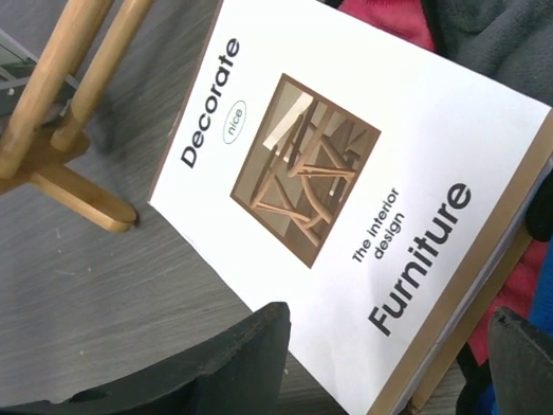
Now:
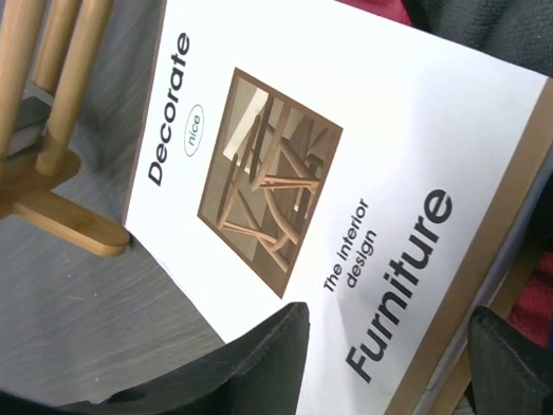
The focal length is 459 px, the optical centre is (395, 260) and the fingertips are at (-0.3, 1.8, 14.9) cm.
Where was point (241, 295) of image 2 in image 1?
[269, 266]
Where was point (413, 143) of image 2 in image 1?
[442, 147]
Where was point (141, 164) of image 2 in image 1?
[174, 147]
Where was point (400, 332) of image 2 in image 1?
[419, 294]
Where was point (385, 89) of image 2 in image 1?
[421, 103]
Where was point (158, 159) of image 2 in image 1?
[193, 144]
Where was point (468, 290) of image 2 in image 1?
[479, 261]
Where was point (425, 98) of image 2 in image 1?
[454, 113]
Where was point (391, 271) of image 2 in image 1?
[415, 245]
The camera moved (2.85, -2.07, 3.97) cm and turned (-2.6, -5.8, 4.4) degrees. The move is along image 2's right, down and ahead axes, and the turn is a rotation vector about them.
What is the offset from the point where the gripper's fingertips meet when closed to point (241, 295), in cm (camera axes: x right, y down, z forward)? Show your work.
In image 1: (269, 266)
Lens distortion: small
With the camera's turn undone = (269, 266) rotated by (2.6, 5.8, -4.4) degrees = (318, 253)
Disparity in x = 318 - 241 = 77 px
Pixels from centre = 318 - 395 = -77 px
Depth = (focal length · move right - pixels from centre · move ahead) / disparity = (459 · 2.85 - (-77) · 3.97) / 77 = (1308.15 - (-305.69)) / 77 = 1613.84 / 77 = 21.0 cm
Right of the camera = (x - centre x) · depth / focal length = (241 - 395) · 21.0 / 459 = -7.0 cm
Down from the camera = (y - centre y) · depth / focal length = (295 - 260) · 21.0 / 459 = 1.6 cm
Offset = (right, down, depth) - fingertips = (-7.0, 1.6, 21.0) - (-0.3, 1.8, 14.9) = (-6.7, -0.2, 6.1) cm
Between the fingers? no
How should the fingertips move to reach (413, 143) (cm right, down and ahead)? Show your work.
In image 1: (442, 147)
Lens distortion: small
With the camera's turn undone = (442, 147) rotated by (2.6, 5.8, -4.4) degrees = (481, 118)
Disparity in x = 481 - 413 = 68 px
Pixels from centre = 481 - 395 = 86 px
Depth = (focal length · move right - pixels from centre · move ahead) / disparity = (459 · 2.85 - 86 · 3.97) / 68 = (1308.15 - 341.42) / 68 = 966.73 / 68 = 14.2 cm
Right of the camera = (x - centre x) · depth / focal length = (413 - 395) · 14.2 / 459 = 0.6 cm
Down from the camera = (y - centre y) · depth / focal length = (143 - 260) · 14.2 / 459 = -3.6 cm
Offset = (right, down, depth) - fingertips = (0.6, -3.6, 14.2) - (-0.3, 1.8, 14.9) = (0.9, -5.4, -0.7) cm
Between the fingers? no
